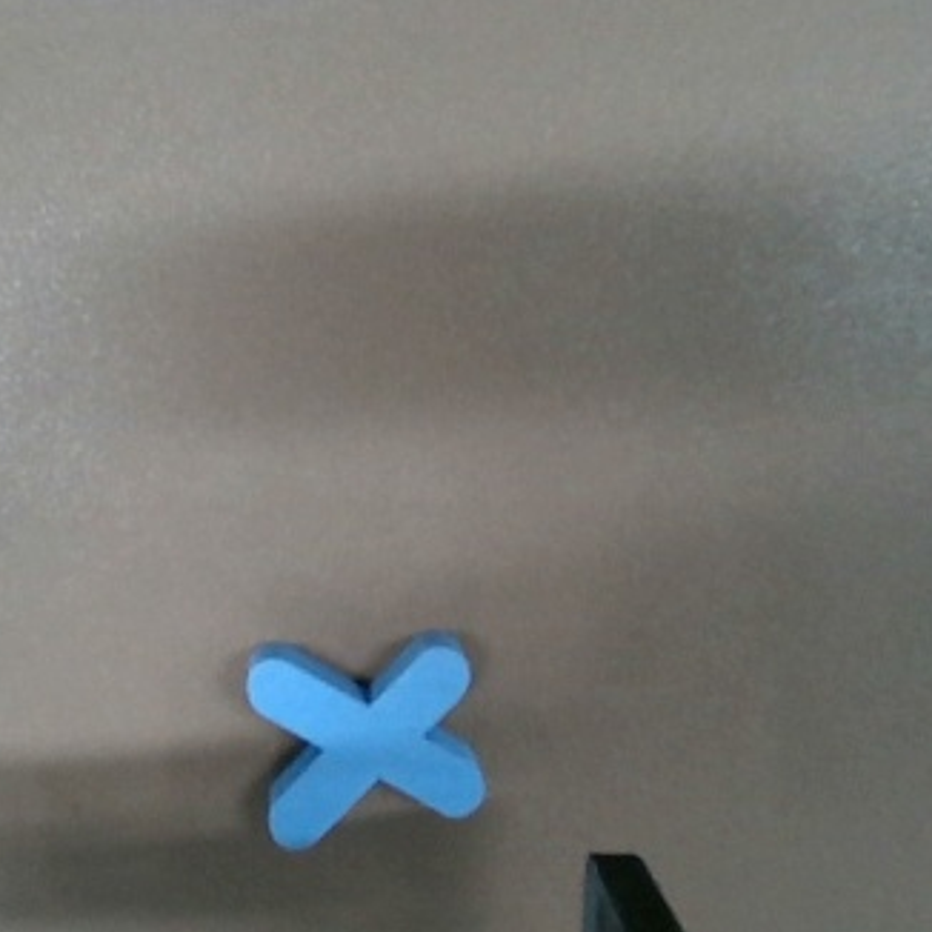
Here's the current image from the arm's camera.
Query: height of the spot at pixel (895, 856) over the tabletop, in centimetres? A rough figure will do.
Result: roughly 0 centimeters
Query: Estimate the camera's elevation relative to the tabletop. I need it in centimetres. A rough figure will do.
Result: roughly 16 centimeters
